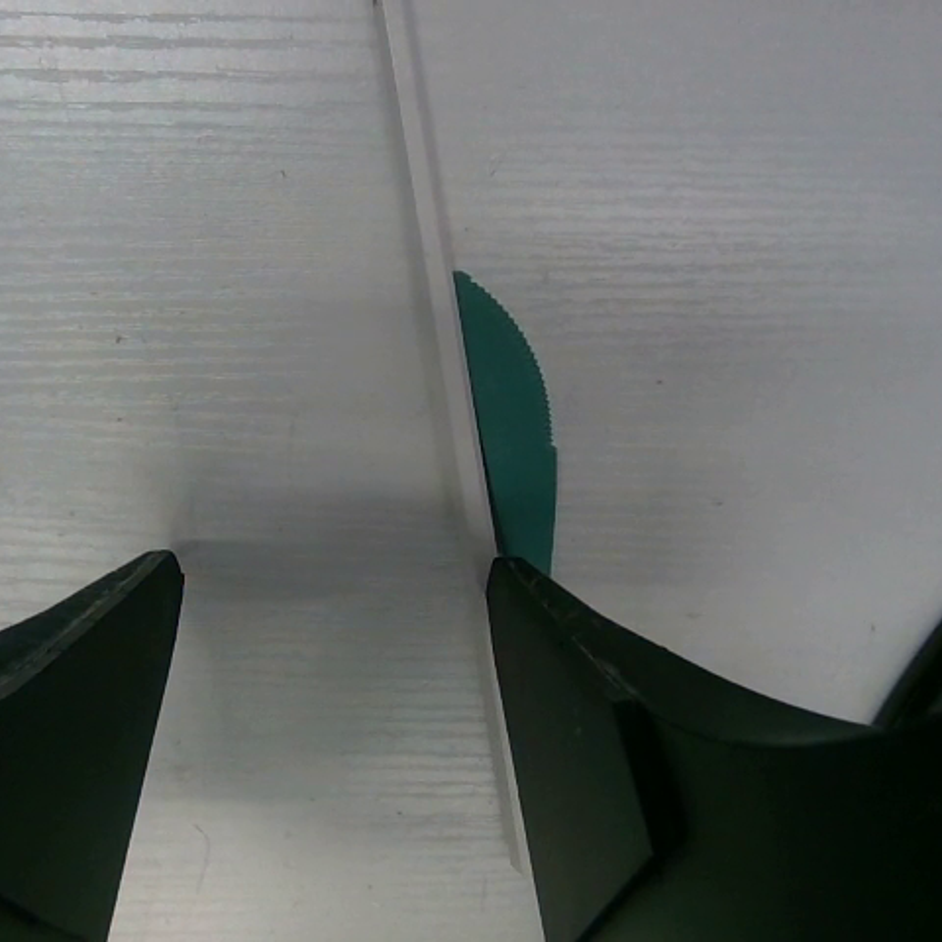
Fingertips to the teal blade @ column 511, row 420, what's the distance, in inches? 2 in.
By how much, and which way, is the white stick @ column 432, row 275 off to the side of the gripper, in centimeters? Right 2 cm.
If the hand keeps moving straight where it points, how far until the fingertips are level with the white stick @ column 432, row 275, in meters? 0.03 m.
